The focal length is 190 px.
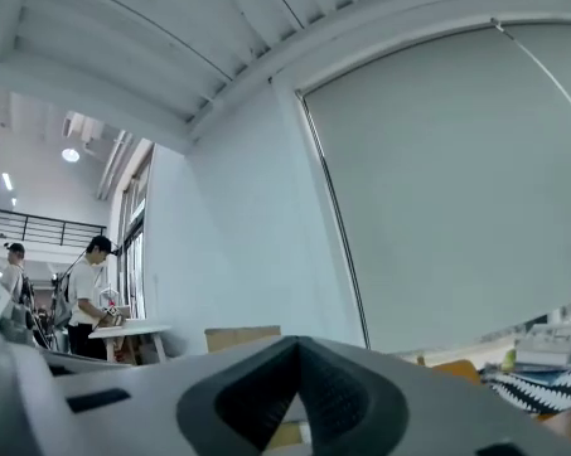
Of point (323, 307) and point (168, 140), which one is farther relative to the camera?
point (168, 140)

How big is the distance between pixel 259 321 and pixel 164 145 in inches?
72.17

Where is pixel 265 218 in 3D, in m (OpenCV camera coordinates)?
(-0.114, -0.054, 1.076)

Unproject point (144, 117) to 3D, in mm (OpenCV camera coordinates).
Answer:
(-1243, -984, 1378)

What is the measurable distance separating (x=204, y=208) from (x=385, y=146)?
4.275ft

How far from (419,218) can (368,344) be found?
2.211 feet

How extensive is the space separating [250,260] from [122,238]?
466.1cm

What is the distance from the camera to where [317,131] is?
1.209 m

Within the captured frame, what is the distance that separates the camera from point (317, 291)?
831 millimetres

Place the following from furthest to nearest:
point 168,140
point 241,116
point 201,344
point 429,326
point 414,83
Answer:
1. point 168,140
2. point 241,116
3. point 201,344
4. point 414,83
5. point 429,326

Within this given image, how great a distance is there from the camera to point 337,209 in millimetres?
1035

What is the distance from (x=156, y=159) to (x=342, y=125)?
8.328ft

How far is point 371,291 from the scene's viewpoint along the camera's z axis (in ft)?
2.811

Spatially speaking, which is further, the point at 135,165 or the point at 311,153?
the point at 135,165

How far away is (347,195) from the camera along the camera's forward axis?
101.8cm

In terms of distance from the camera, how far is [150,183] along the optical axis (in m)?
2.365

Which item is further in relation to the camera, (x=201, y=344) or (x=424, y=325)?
(x=201, y=344)

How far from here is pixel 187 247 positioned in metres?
1.507

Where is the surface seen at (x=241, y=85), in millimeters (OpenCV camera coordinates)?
(-359, -1137, 1334)

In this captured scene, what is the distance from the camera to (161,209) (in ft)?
6.387

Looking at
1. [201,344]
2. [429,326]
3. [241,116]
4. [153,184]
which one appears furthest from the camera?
[153,184]

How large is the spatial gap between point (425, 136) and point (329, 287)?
0.926 meters

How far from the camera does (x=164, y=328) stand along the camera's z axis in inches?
48.09
